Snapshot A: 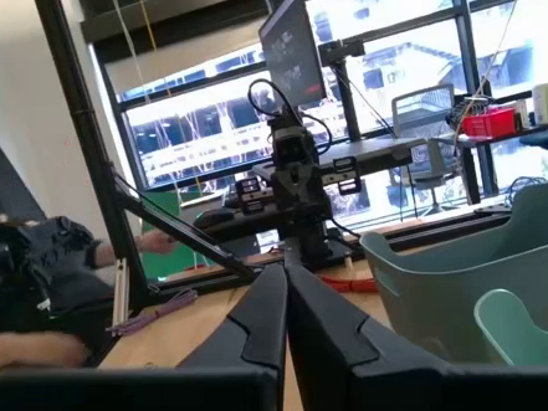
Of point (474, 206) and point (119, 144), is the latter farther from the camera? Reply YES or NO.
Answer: YES
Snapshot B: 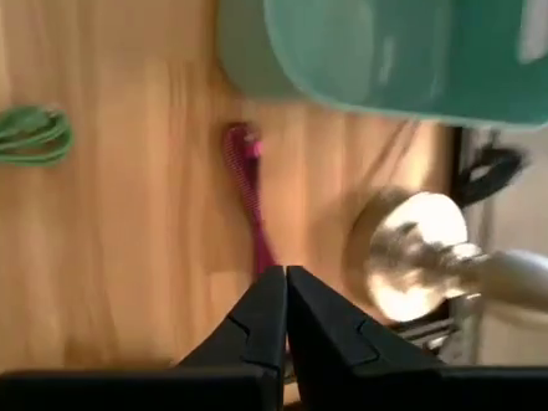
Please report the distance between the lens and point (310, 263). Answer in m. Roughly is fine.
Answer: 0.4 m
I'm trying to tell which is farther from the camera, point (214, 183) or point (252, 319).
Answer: point (214, 183)
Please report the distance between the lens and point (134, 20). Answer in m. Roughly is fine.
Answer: 0.3 m
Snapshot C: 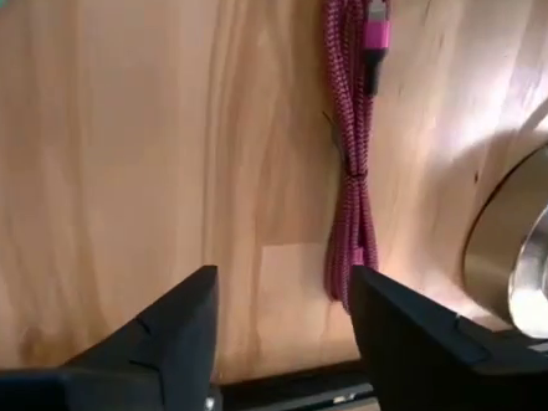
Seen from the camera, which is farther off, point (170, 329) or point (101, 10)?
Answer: point (101, 10)
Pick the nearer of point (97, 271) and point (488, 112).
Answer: point (97, 271)
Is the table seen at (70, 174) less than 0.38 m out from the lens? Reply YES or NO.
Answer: YES
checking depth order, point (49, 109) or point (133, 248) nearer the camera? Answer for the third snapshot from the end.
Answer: point (133, 248)
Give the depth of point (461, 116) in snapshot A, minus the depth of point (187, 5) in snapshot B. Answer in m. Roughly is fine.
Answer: 2.3 m
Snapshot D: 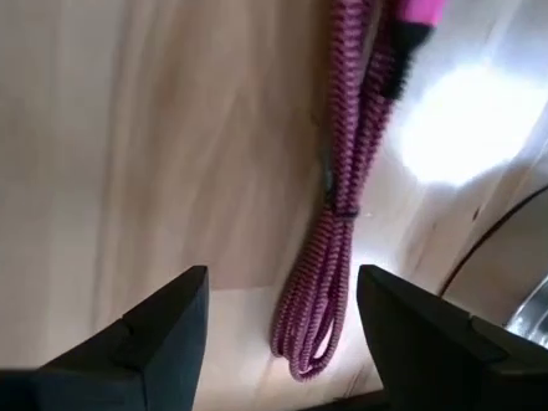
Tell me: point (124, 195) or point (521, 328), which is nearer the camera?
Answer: point (124, 195)
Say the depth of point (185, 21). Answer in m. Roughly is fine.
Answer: 0.1 m
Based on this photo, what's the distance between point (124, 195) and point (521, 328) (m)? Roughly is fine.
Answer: 0.2 m
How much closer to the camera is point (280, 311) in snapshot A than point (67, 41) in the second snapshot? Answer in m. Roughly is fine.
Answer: 0.2 m
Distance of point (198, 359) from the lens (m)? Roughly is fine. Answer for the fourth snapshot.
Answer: 0.1 m
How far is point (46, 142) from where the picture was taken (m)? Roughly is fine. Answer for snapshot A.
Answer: 2.9 m
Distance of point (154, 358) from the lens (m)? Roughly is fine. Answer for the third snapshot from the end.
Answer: 0.3 m
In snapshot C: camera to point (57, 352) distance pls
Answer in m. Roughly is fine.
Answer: 0.2 m
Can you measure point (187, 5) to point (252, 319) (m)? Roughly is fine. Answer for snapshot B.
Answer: 0.3 m
